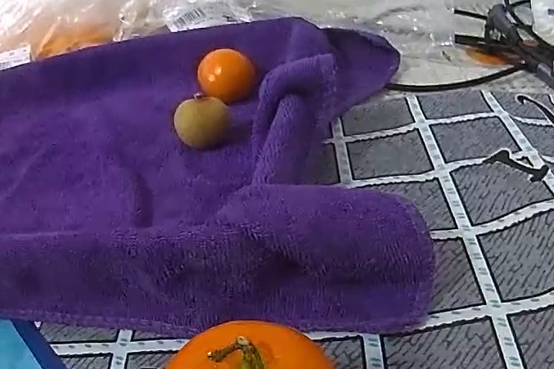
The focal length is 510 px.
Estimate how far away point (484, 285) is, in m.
0.158
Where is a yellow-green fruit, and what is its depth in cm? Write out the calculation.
Position in the image: (203, 117)
Edge pixels: (173, 121), (229, 121)
Apparent size = 229 - 173 = 56 px
True size ≈ 2.7 cm
Distance = focal length × true size / apparent size = 510 × 2.7 / 56 = 24.6 cm
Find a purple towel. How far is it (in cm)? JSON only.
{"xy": [67, 205], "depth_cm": 23.7}
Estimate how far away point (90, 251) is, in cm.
16.0
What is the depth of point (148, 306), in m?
0.168
